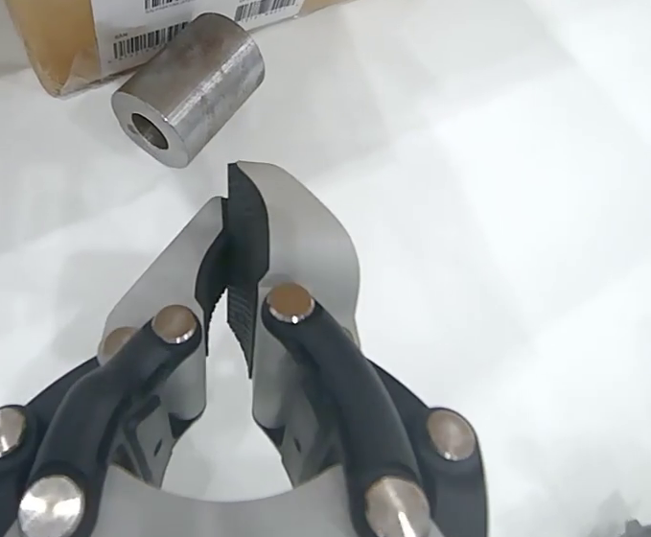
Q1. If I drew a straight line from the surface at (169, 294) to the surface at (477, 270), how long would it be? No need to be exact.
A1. Roughly 15 centimetres.

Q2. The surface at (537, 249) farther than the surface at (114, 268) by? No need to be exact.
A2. Roughly 5 centimetres.

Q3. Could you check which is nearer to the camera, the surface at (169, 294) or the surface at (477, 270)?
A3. The surface at (169, 294).

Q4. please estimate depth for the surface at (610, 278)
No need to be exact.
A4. Roughly 23 centimetres.

